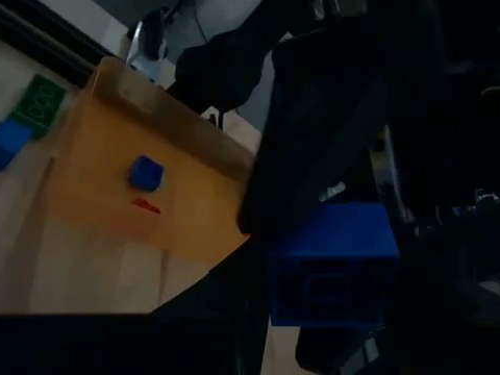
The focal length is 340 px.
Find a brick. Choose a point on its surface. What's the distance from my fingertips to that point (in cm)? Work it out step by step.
Where the fingertips would meet: pixel (327, 249), depth ≈ 11.0 cm
Brick: pixel (331, 259), depth ≈ 8.0 cm
Forward = object depth − fingertip depth = 8.0 − 11.0 = -3.0 cm
Right of the fingertips ≈ -0.2 cm
Down from the fingertips ≈ -0.3 cm
Distance = √(forward² + right² + down²) = √((-3.0)² + (-0.2)² + (-0.3)²) = 3.0 cm
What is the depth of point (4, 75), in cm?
33.8
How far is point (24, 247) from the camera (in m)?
0.28
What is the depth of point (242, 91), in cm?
43.4
